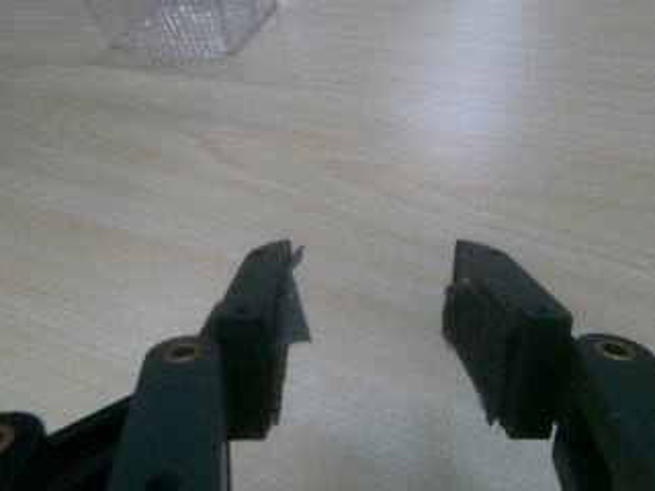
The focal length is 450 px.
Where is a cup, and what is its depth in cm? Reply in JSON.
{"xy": [181, 23], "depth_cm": 28.1}
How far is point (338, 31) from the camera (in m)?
0.282
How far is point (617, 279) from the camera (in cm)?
16.2
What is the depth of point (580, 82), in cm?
22.7
